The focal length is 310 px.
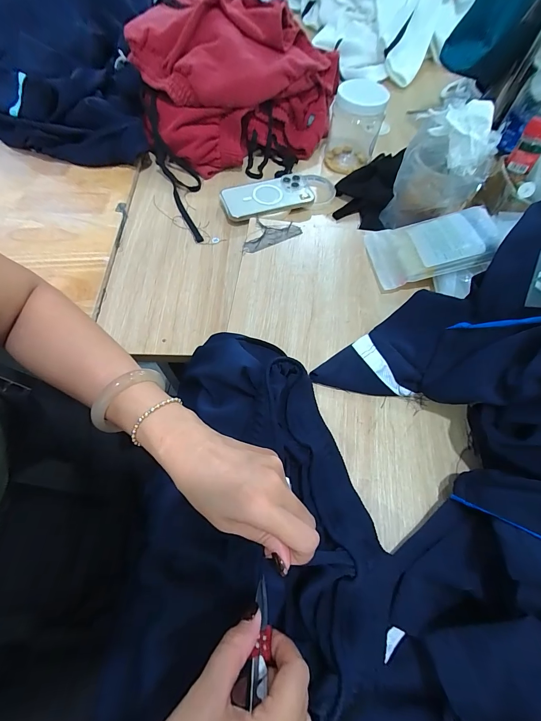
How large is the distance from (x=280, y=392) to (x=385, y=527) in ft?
0.57

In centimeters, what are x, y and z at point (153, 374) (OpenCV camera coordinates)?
(-10.8, 1.3, 29.0)

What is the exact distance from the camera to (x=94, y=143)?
58.8 cm

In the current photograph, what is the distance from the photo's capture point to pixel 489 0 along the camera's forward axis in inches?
20.65

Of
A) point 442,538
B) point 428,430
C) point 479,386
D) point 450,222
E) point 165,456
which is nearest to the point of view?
point 165,456

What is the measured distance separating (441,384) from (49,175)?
0.75 meters

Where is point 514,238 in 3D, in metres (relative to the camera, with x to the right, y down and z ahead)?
(0.266, -0.133, 0.343)

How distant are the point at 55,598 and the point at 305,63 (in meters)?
0.84

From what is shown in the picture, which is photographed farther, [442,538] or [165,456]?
[442,538]

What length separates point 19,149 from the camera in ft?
2.00

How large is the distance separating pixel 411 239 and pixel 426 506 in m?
0.35

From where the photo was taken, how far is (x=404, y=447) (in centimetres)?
35.9

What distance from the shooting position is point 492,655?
0.762ft

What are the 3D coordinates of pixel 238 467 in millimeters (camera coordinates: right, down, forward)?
(-24, 81, 239)

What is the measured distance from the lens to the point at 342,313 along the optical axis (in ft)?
1.44

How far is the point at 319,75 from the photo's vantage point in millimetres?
600

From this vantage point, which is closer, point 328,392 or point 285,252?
point 328,392

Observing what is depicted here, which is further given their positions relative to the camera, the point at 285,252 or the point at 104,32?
the point at 104,32

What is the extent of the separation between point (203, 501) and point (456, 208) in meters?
0.55

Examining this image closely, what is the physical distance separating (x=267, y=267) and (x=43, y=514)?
1.282ft

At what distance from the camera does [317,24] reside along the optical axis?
89.5 centimetres

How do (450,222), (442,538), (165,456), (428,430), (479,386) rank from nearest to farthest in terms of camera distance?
1. (165,456)
2. (442,538)
3. (479,386)
4. (428,430)
5. (450,222)

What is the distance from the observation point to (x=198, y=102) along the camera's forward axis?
0.56 metres
